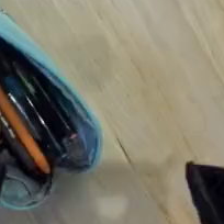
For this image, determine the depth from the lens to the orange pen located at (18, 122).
36.0 cm
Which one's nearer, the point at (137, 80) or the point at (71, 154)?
the point at (71, 154)
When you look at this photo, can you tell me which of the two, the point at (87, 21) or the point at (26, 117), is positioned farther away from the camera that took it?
the point at (87, 21)
